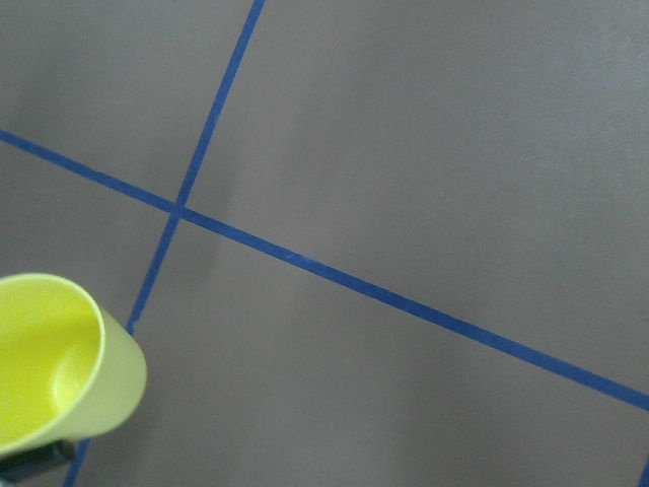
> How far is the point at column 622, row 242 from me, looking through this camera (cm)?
32.5 centimetres
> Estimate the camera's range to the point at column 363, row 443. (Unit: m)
0.348 metres
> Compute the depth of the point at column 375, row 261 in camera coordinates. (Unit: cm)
36.1 centimetres
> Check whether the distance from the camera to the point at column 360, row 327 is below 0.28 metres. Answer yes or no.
No
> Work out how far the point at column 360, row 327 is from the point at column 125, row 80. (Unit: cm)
30.8 centimetres
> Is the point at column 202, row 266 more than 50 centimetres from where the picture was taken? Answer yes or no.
No
